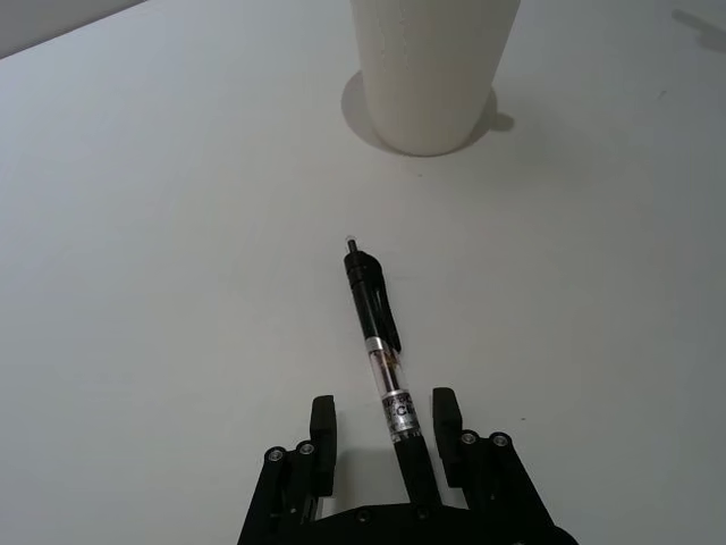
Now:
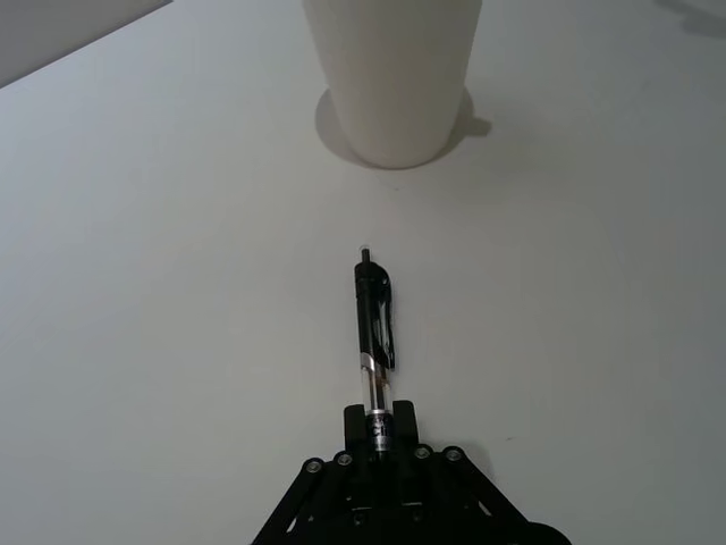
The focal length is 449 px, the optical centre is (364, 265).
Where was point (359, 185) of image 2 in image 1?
[382, 170]
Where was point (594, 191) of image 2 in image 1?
[612, 191]
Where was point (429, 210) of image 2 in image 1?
[451, 199]
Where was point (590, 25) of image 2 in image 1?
[613, 31]
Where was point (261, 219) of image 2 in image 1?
[284, 196]
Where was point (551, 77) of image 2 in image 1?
[574, 79]
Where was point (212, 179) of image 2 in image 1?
[236, 154]
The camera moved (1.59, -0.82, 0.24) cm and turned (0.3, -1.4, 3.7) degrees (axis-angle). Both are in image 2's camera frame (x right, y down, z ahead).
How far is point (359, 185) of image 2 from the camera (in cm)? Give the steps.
Same point in image 1: (382, 170)
Lens distortion: small
Without the rotation = (382, 170) rotated by (-0.3, 1.4, -3.7) degrees = (387, 171)
Parallax in x = 387 - 359 = 28 px
Pixels from centre = 387 - 364 = 23 px
Depth = (focal length · move right - pixels from centre · move ahead) / parallax = (449 · 1.59 - 23 · 0.24) / 28 = (713.91 - 5.52) / 28 = 708.39 / 28 = 25.3 cm
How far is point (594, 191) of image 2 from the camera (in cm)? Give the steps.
Same point in image 1: (612, 191)
Lens distortion: small
Without the rotation = (612, 191) rotated by (-0.3, 1.4, -3.7) degrees = (621, 176)
Parallax in x = 621 - 594 = 27 px
Pixels from centre = 621 - 364 = 257 px
Depth = (focal length · move right - pixels from centre · move ahead) / parallax = (449 · 1.59 - 257 · 0.24) / 27 = (713.91 - 61.68) / 27 = 652.23 / 27 = 24.2 cm
